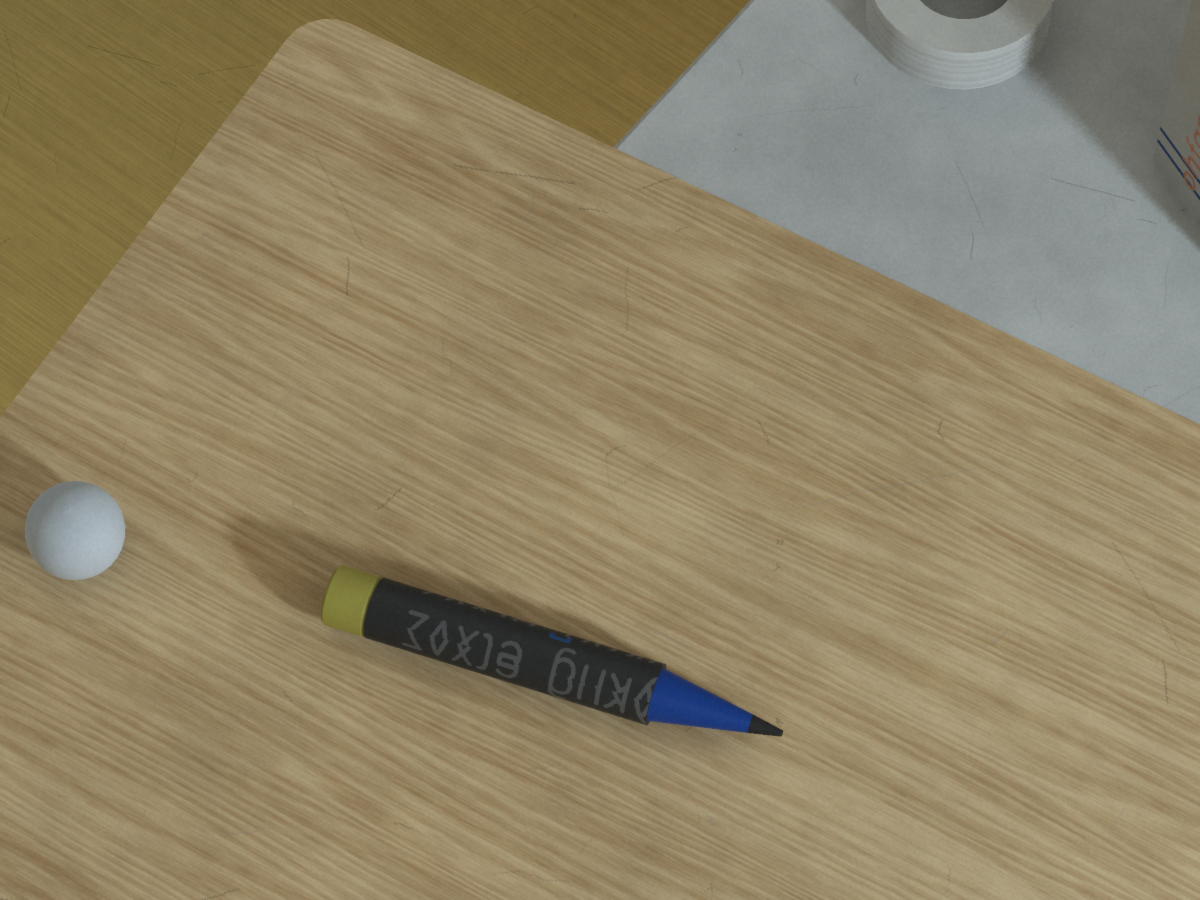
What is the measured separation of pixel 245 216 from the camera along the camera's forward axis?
3.174 ft

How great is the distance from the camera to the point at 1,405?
6.394ft

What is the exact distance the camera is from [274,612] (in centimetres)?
90.4

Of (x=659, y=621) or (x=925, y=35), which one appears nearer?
(x=659, y=621)

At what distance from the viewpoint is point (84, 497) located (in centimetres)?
89.3

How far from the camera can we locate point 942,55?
0.97 m

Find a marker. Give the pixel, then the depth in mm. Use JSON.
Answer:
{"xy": [525, 654], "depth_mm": 878}

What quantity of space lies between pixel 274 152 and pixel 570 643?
0.20m

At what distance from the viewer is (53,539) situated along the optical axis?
889 millimetres

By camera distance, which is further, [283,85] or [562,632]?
[283,85]

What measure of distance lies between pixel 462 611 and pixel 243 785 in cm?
7.6

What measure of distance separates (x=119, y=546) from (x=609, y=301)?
0.534 feet

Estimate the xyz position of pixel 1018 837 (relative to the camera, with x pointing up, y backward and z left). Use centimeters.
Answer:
(-10.5, -86.9, -11.3)

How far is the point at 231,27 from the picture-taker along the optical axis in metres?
2.08

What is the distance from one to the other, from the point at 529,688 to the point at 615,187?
0.17 meters

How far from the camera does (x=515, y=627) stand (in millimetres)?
882

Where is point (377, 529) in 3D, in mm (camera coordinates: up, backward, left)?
(-23, -916, 63)
